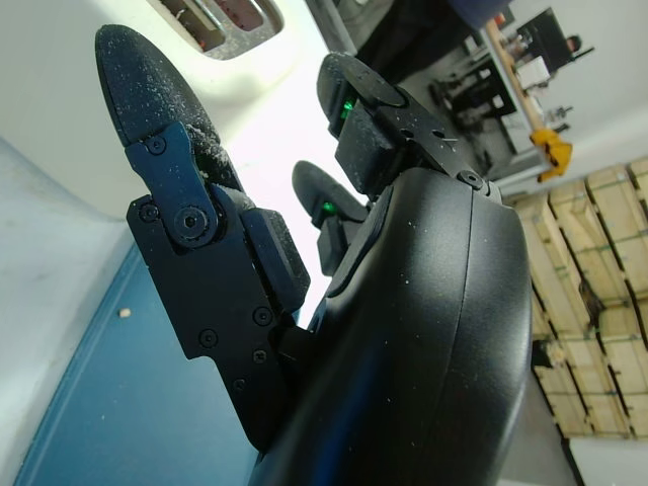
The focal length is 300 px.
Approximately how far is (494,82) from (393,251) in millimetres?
3267

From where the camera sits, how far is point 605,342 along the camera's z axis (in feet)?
6.70

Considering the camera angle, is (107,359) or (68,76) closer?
(68,76)

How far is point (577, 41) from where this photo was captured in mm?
2185

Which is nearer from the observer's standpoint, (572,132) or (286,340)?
(286,340)

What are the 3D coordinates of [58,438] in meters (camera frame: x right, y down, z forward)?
(-0.145, 0.115, 0.168)

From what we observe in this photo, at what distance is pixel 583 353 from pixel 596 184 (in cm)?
120.9

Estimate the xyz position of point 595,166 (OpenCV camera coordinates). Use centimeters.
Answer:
(212.2, -53.4, 224.0)

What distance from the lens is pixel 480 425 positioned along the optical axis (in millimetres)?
53

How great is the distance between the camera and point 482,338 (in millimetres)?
59

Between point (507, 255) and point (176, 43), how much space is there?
13.8cm

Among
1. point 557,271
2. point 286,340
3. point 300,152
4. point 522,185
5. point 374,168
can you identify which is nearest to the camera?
point 286,340

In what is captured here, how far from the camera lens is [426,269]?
0.06 meters

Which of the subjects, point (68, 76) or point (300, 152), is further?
point (300, 152)

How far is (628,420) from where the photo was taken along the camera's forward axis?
2054 millimetres

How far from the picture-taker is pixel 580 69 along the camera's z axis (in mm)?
2287

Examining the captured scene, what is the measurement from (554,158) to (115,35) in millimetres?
2872

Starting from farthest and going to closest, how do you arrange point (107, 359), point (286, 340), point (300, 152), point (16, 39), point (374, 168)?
point (300, 152), point (107, 359), point (16, 39), point (374, 168), point (286, 340)

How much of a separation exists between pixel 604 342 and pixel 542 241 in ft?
2.65

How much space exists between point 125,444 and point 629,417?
3223 mm

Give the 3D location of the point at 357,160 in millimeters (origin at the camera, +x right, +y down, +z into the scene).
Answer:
(15, -25, 100)

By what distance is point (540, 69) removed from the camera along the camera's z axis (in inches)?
85.96

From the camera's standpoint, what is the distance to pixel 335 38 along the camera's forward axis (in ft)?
6.17
